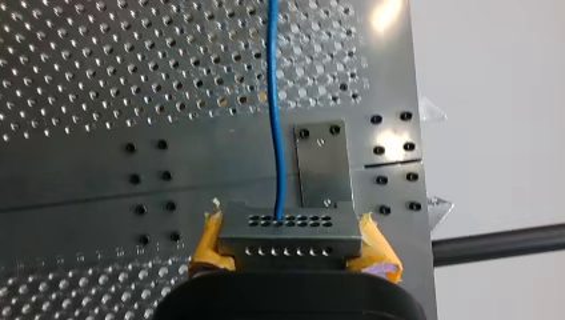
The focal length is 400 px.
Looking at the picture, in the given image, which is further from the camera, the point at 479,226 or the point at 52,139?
the point at 479,226

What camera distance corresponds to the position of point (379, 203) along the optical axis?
403 millimetres

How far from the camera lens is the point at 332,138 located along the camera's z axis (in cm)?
39.2

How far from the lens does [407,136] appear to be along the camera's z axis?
398 millimetres

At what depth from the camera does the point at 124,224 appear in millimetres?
399

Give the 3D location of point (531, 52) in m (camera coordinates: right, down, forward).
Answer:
(0.259, -0.125, 0.423)

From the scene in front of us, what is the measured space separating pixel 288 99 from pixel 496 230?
0.276 metres

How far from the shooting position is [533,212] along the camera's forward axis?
0.447m

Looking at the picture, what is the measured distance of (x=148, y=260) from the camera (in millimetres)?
403

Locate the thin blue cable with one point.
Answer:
(275, 100)

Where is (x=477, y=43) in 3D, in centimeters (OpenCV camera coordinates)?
(20.2, -13.4, 42.1)

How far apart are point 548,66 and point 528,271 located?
0.727 feet

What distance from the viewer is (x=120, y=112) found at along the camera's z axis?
1.290ft

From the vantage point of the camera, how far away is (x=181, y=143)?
39.4 centimetres

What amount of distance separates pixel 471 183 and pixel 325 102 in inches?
7.52

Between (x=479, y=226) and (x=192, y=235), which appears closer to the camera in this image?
(x=192, y=235)

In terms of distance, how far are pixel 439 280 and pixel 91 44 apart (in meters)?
0.431

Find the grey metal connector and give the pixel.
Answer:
(287, 240)
